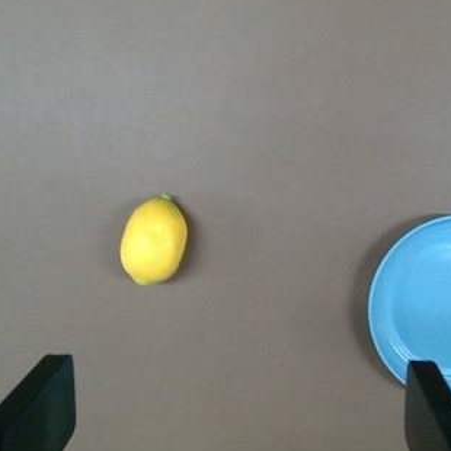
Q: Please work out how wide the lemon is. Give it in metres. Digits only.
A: 0.066
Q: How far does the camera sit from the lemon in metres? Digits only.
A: 0.562
